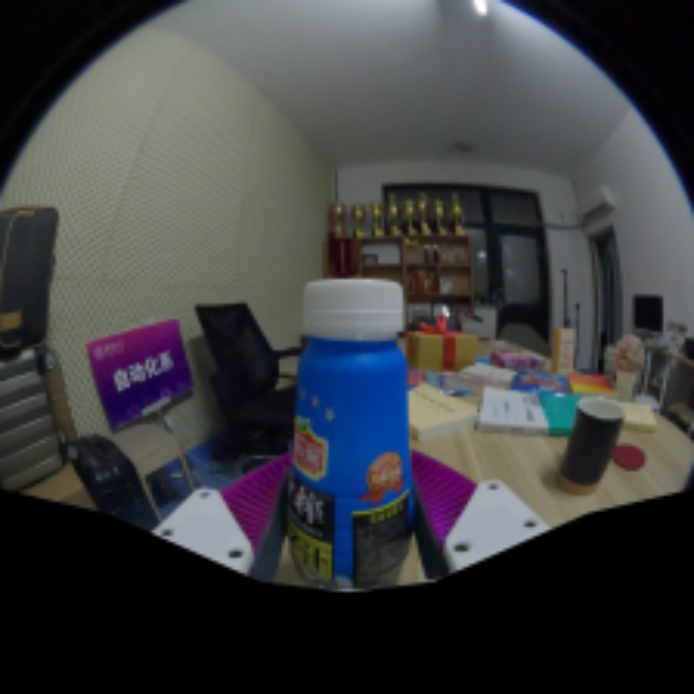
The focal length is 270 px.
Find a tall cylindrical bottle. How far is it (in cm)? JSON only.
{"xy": [351, 435], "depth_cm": 8.5}
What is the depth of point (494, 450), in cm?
34.6
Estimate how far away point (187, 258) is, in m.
1.33
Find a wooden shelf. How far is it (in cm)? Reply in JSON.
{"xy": [407, 261], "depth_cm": 322.7}
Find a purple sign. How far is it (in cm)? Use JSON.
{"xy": [137, 373], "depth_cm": 99.8}
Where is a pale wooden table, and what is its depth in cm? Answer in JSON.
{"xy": [497, 453], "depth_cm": 33.4}
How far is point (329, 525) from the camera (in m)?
0.09
